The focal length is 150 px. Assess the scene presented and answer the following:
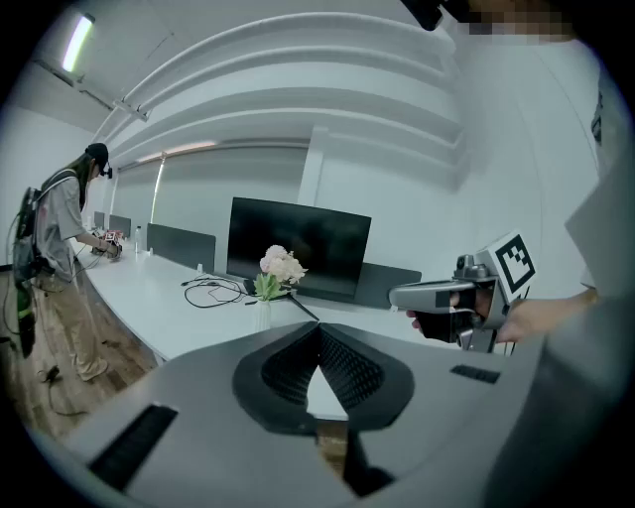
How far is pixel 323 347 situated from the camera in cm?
9.6

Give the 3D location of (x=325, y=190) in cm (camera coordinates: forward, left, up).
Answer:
(79.3, -5.0, 34.5)

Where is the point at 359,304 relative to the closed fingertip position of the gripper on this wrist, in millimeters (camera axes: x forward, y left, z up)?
(640, -217, -221)

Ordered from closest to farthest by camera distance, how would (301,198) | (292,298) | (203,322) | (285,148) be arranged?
1. (203,322)
2. (292,298)
3. (301,198)
4. (285,148)

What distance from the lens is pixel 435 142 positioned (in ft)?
2.306

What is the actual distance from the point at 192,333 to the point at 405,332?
0.788 metres

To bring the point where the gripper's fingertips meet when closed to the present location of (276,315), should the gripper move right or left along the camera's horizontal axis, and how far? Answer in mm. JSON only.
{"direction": "left", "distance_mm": 173}

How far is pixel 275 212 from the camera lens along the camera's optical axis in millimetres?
587

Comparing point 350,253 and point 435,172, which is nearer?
point 350,253

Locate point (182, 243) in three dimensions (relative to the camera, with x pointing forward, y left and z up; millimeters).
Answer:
(793, 891, 57)

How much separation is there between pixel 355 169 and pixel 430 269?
2.440 feet

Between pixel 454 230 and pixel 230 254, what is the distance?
4.208 ft

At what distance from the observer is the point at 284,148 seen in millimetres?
957

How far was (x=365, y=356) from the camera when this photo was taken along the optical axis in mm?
61

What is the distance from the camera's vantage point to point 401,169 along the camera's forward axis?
746mm

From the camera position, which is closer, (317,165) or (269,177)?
(317,165)

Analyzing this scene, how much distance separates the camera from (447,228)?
0.752m

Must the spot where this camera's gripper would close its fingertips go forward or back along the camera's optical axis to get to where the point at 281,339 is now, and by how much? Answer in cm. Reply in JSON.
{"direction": "back", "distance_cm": 3.2}

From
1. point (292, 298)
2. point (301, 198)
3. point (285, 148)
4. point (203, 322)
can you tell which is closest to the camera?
point (203, 322)

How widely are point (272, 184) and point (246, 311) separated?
2.759 feet

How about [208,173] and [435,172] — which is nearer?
[435,172]

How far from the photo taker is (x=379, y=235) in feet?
2.603

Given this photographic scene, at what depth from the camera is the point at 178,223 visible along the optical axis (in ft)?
3.571

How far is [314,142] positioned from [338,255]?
681mm

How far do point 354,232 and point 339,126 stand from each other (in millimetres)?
707

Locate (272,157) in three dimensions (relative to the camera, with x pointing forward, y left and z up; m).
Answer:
(0.969, 0.327, 0.698)

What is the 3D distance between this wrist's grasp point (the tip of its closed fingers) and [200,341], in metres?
0.465
